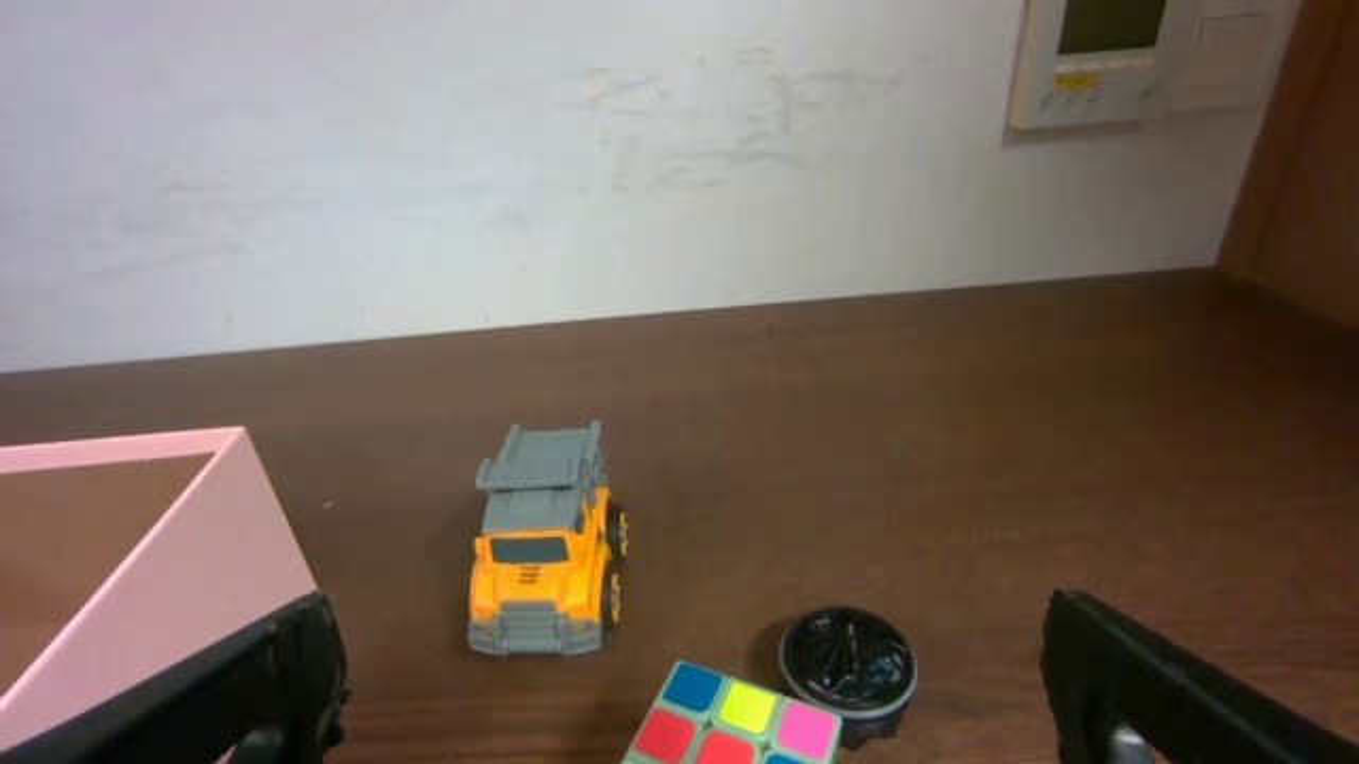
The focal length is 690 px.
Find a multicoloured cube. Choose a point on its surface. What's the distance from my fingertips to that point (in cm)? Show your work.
Where the fingertips would meet: pixel (672, 632), depth: about 9.5 cm
Multicoloured cube: pixel (718, 722), depth: about 21.0 cm
Ahead = object depth - fingertip depth = 21.0 - 9.5 = 11.5 cm
Right of the fingertips: about 1.4 cm
Down from the fingertips: about 7.0 cm
Straight-line distance = sqrt(ahead^2 + right^2 + down^2) = sqrt(11.5^2 + 1.4^2 + 7.0^2) = 13.5 cm
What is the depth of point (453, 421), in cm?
48.7
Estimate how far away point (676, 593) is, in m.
0.332
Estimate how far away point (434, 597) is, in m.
0.340
